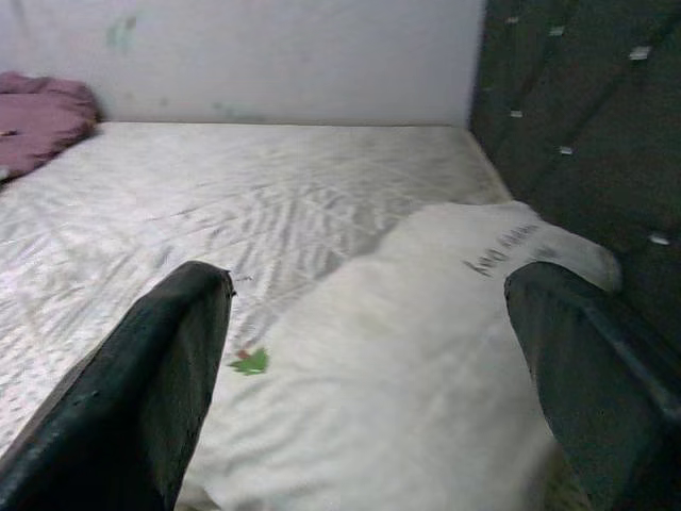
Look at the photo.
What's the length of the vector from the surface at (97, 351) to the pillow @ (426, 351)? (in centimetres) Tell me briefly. 35.3 cm
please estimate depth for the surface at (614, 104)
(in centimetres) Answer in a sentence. The camera is 61.2 cm from the surface at (614, 104).
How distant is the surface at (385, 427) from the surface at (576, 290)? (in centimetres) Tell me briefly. Best guess: 29.0 cm.
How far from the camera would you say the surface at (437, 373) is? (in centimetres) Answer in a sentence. The depth is 37.4 cm.
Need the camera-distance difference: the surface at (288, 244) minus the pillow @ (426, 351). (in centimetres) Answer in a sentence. It's 44.9 cm farther away.
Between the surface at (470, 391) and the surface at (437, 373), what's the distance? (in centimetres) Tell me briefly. 3.0 cm or so.
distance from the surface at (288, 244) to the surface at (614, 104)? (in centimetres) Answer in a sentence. It comes to 57.1 cm.
